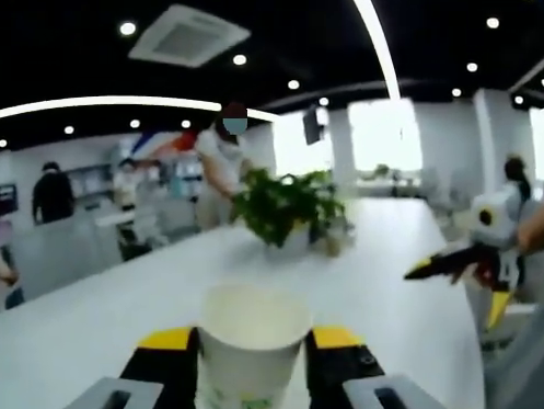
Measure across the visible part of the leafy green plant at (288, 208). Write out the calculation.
Real span ≈ 21.5 cm
Endpoints: (287, 238), (290, 175)
Apparent span = √((290 − 287)² + (238 − 175)²) = 63 px
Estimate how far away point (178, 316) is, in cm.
51.1
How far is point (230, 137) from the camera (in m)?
1.499
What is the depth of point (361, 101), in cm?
429.2
